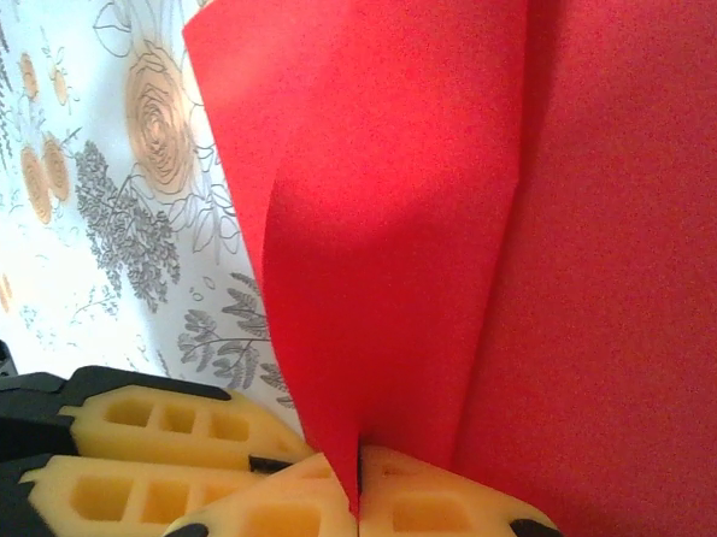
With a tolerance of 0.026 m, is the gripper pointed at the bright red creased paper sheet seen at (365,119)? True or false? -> False.
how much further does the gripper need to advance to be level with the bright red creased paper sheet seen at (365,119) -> Around 0.7 cm to go.
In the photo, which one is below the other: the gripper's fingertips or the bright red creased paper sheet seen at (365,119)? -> The gripper's fingertips appear below the bright red creased paper sheet seen at (365,119) in the photo.
